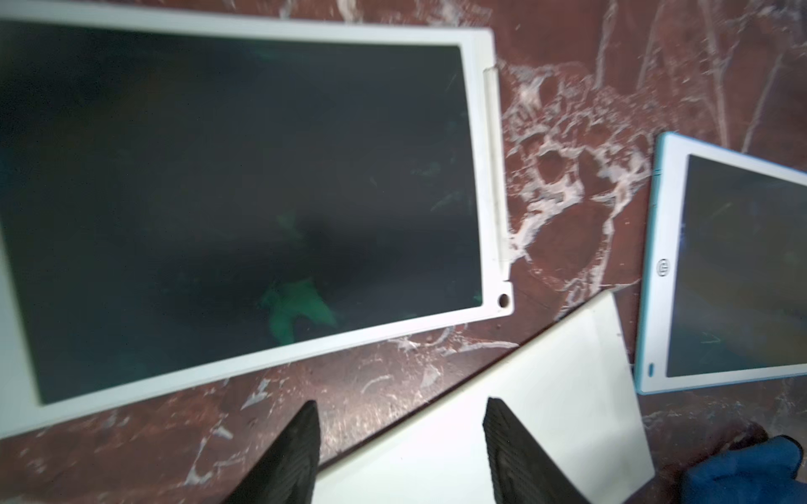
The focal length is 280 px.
Question: With 200 mm more along my pointing direction, would I still be short of the white-framed tablet @ column 724, row 295?
Answer: no

Question: Along the tool's pointing axis, how far past the tip is the blue cloth @ column 732, row 481? Give it in millimeters.
Answer: 69 mm

Question: left or right of the jaws: the white-framed tablet @ column 724, row 295
Answer: right

Question: What's the left-right and up-down distance between where the gripper is pointing and the blue cloth @ column 732, row 481? Give it in millimeters.
Answer: right: 283 mm, then down: 187 mm

